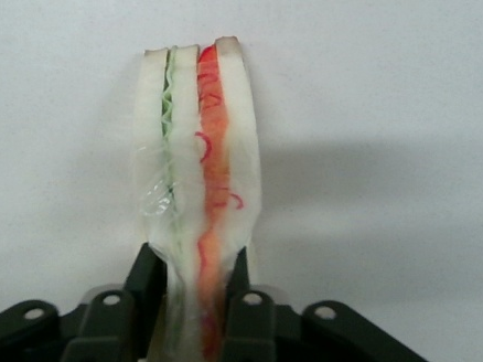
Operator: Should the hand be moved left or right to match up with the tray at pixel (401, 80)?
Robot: right
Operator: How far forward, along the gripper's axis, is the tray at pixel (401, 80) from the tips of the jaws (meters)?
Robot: 0.064 m
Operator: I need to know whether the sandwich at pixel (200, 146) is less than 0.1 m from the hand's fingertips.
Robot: yes
